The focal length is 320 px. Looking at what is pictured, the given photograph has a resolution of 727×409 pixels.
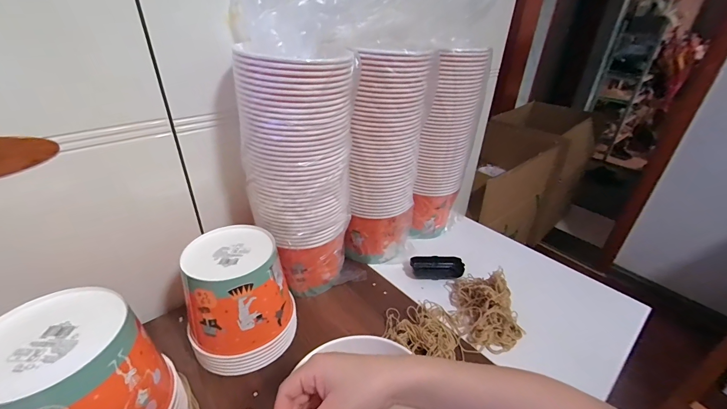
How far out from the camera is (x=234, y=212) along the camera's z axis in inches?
23.40

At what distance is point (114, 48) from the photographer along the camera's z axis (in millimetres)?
535

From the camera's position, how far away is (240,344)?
1.523 feet

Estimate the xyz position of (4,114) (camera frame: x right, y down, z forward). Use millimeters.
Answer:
(-508, -128, 456)

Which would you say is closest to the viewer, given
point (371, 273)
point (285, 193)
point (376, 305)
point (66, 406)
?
point (66, 406)

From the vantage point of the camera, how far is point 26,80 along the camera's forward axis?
475 mm

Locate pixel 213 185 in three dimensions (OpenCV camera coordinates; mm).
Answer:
(-261, -33, 562)

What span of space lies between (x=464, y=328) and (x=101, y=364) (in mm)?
505

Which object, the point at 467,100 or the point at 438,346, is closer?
the point at 438,346

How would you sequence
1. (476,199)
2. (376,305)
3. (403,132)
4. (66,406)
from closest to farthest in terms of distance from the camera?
(66,406), (403,132), (376,305), (476,199)

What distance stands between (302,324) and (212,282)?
0.694ft

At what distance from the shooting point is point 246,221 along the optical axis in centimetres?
60.0

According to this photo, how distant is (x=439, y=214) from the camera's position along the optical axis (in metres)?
0.76

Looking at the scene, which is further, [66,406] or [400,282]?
[400,282]

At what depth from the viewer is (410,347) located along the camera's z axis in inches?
20.70

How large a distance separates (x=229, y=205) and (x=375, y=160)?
27.8 centimetres

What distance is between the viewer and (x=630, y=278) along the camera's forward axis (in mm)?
2044

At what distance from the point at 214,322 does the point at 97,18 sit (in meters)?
0.52

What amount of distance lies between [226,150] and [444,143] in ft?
1.37

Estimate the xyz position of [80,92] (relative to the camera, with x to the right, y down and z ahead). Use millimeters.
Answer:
(-451, -178, 514)

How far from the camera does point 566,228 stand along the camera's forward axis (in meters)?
2.29

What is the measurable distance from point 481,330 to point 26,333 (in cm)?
58.6

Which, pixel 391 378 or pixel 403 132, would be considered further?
pixel 403 132
